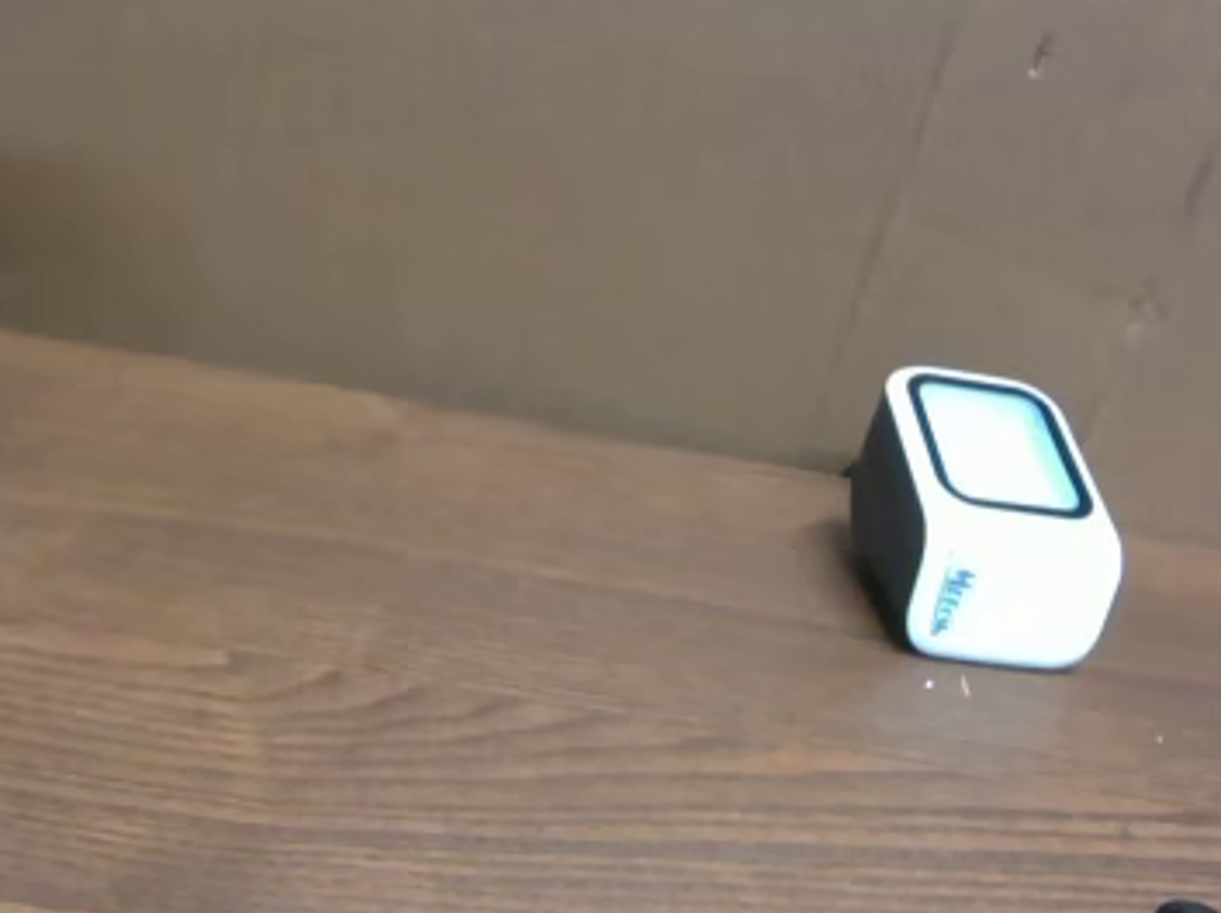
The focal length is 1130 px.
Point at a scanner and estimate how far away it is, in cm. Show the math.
Pixel: (987, 520)
Edge pixels: (849, 518), (1112, 518)
Size in pixels = 1112 - 849 = 263 px
Real size ≈ 11.4 cm
Depth = focal length * real size / size in pixels = 1130 * 11.4 / 263 = 49.0 cm
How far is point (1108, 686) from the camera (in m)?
0.488
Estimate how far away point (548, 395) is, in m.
0.629
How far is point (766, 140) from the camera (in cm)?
55.6
